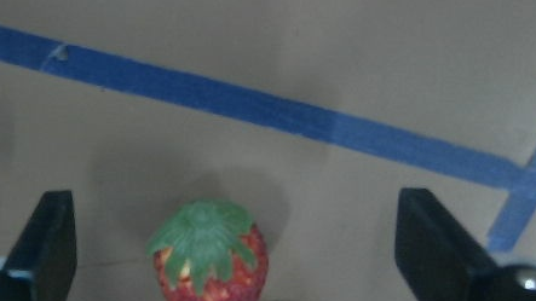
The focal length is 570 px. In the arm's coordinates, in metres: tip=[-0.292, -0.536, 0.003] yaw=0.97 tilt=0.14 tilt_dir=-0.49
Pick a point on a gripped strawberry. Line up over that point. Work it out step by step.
Gripped strawberry: pixel (209, 250)
Where the gripper would land: (233, 210)
Offset right in the picture ≈ -0.007 m
Offset up in the picture ≈ 0.000 m
Picture right, in the arm's axes = (cos(yaw), sin(yaw)) = (cos(0.97), sin(0.97)) = (0.565, 0.825)
Picture up, in the arm's axes = (-sin(yaw), cos(yaw)) = (-0.825, 0.565)
Move = offset right × picture right + offset up × picture up = -0.007 × (0.565, 0.825) + 0.000 × (-0.825, 0.565) = (-0.004, -0.006) m
Goal = tip + move = (-0.292, -0.536) + (-0.004, -0.006) = (-0.296, -0.542) m
Length of the move = √((-0.004)² + (-0.006)²) = 0.007 m
Lined up before the move (within 0.02 m)? 0.007 < 0.02, so yes
